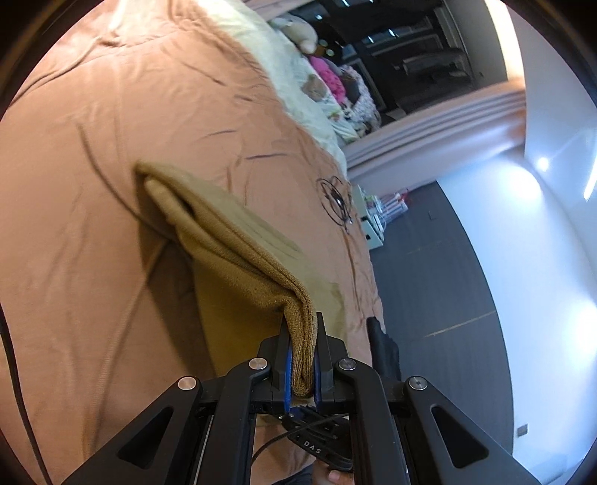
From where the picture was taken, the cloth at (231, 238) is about 127 mm away.
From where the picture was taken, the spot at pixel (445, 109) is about 1114 mm away.
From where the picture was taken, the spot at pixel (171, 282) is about 229 mm away.
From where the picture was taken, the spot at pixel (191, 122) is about 347 mm away.
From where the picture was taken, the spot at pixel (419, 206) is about 1826 mm away.
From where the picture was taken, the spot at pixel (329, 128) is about 1078 mm away.
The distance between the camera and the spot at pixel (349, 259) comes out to 815 mm.
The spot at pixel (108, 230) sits 178 mm from the camera.
